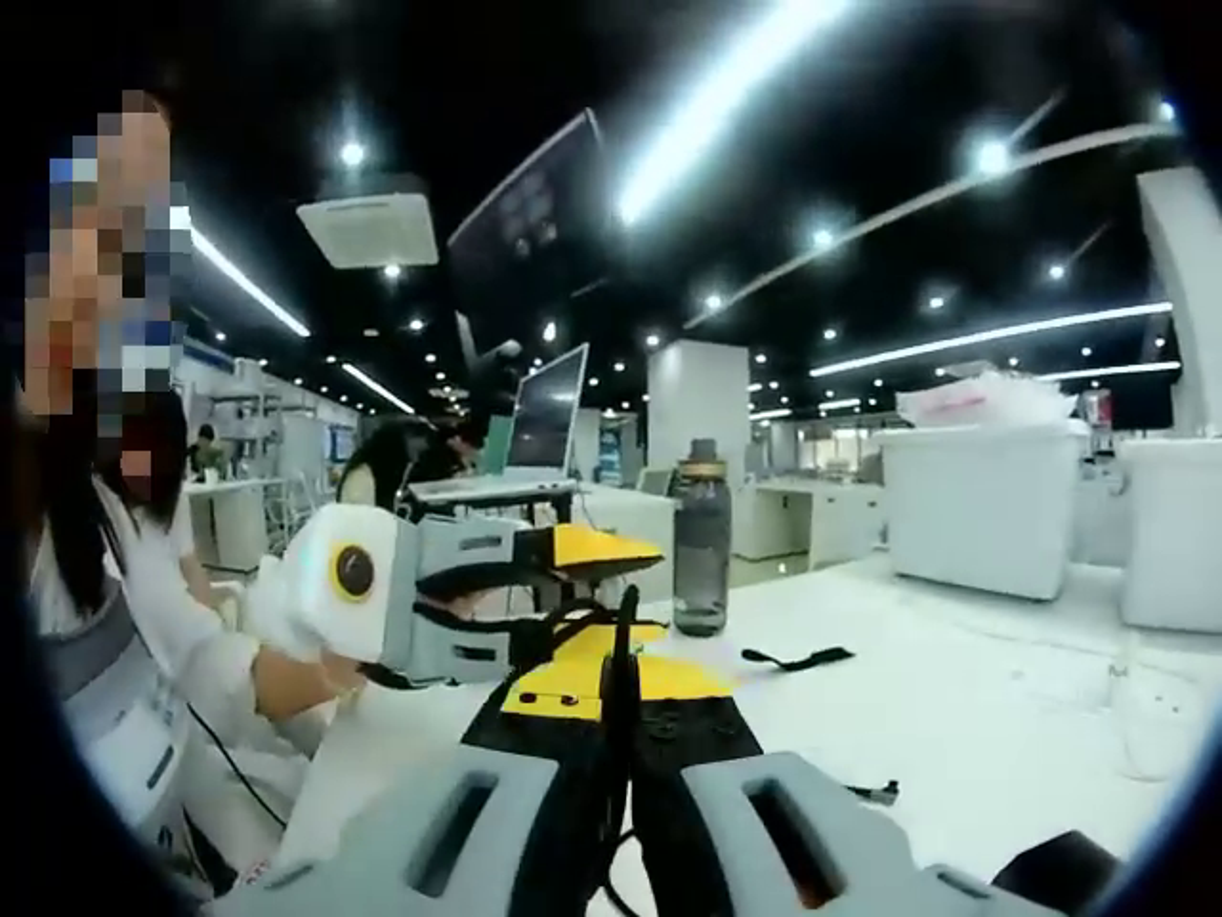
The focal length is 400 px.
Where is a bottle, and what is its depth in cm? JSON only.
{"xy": [701, 491], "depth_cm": 48.6}
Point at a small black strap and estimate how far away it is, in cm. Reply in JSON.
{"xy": [833, 654], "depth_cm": 38.3}
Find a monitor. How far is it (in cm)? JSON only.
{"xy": [548, 392], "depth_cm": 82.8}
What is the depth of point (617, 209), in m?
0.593
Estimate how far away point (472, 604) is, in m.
0.202
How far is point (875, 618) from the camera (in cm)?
47.0
